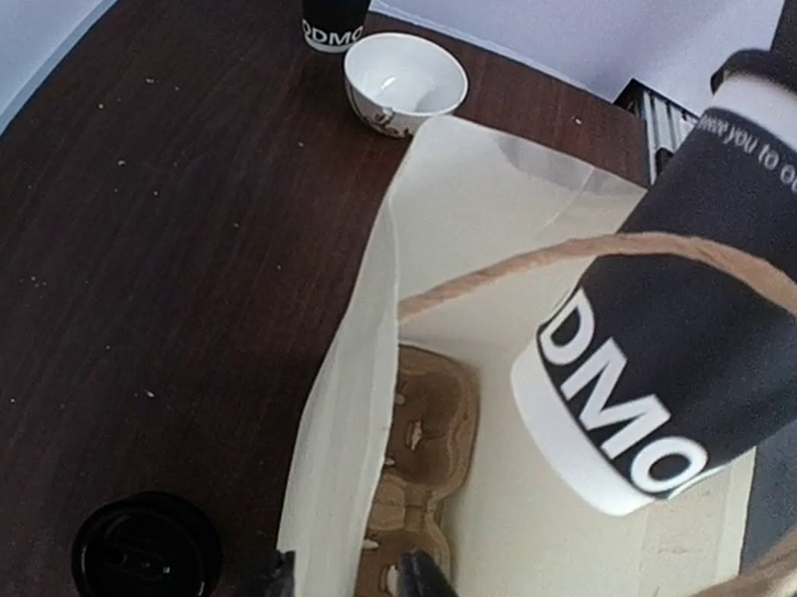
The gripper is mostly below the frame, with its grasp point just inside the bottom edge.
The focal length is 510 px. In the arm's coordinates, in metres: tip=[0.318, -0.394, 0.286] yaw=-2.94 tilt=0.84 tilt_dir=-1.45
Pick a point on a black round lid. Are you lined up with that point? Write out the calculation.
Black round lid: at (148, 550)
Where the gripper would land if it went straight down: (310, 535)
Error right in the picture ≈ -0.104 m
Error up in the picture ≈ -0.016 m
Picture right, in the arm's axes = (cos(yaw), sin(yaw)) = (cos(-2.94), sin(-2.94)) = (-0.980, -0.200)
Picture up, in the arm's axes = (-sin(yaw), cos(yaw)) = (0.200, -0.980)
Move = error right · picture right + error up · picture up = -0.104 · (-0.980, -0.200) + (-0.016) · (0.200, -0.980) = (0.099, 0.036) m
Target = tip + move = (0.318, -0.394) + (0.099, 0.036) = (0.417, -0.358) m
Length of the move = √(0.099² + 0.036²) = 0.105 m
Lined up (within 0.02 m)? 0.105 ≥ 0.02, so no
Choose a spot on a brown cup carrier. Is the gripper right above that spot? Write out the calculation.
Brown cup carrier: at (437, 396)
Where the gripper would land if it went straight down: (310, 535)
Error right in the picture ≈ 0.087 m
Error up in the picture ≈ 0.097 m
Picture right, in the arm's axes = (cos(yaw), sin(yaw)) = (cos(-2.94), sin(-2.94)) = (-0.980, -0.200)
Picture up, in the arm's axes = (-sin(yaw), cos(yaw)) = (0.200, -0.980)
Move = error right · picture right + error up · picture up = 0.087 · (-0.980, -0.200) + 0.097 · (0.200, -0.980) = (-0.066, -0.112) m
Target = tip + move = (0.318, -0.394) + (-0.066, -0.112) = (0.252, -0.506) m
Length of the move = √((-0.066)² + (-0.112)²) = 0.130 m
Lined up (within 0.02 m)? 0.130 ≥ 0.02, so no
